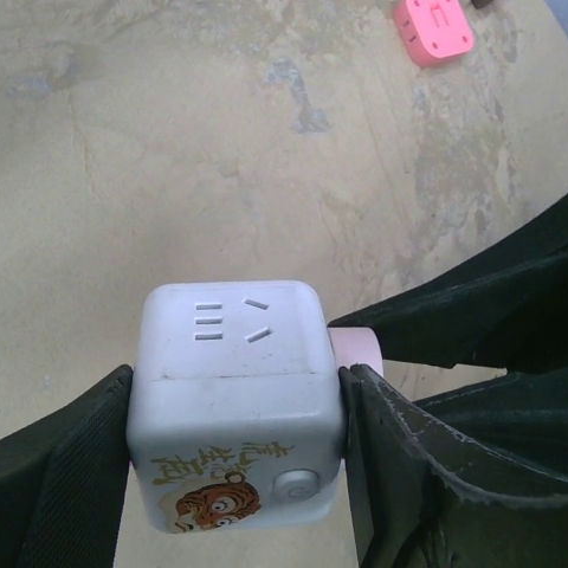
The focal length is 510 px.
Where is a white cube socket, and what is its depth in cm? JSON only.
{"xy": [237, 423], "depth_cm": 12.3}
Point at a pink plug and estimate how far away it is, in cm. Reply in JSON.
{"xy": [425, 40], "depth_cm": 39.5}
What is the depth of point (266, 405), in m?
0.126
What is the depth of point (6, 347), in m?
0.237
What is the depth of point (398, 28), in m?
0.405
